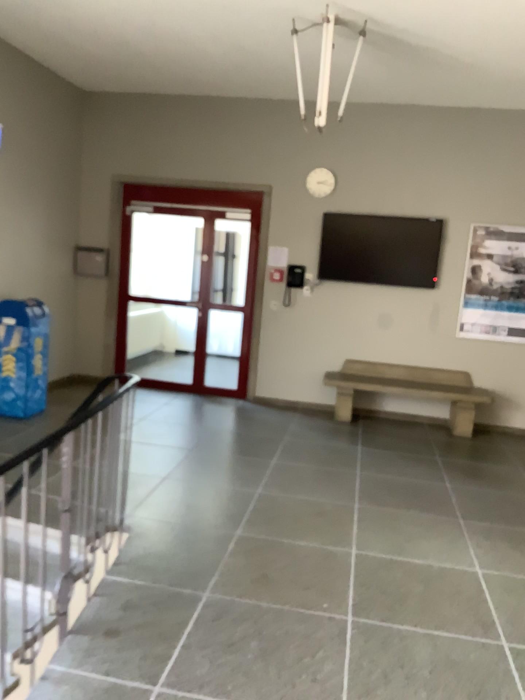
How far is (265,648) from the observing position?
2.47 m

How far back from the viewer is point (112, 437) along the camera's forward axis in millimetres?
2830

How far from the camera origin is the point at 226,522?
361 centimetres

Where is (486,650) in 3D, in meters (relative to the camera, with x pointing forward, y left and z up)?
(2.58, -0.98, -1.35)

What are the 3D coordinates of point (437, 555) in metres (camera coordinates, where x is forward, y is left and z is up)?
(3.40, -1.01, -1.23)

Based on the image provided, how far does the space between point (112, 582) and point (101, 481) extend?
0.51 metres

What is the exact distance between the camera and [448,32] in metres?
4.26

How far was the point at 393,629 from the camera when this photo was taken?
2.68m

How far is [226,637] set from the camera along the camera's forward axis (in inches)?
99.5

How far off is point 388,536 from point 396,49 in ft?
12.1

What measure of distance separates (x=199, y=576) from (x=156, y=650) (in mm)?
595

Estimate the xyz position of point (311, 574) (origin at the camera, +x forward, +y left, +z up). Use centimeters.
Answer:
(308, -26, -121)

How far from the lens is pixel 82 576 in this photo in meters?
2.68

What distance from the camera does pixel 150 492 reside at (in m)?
3.96

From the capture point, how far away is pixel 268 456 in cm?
489
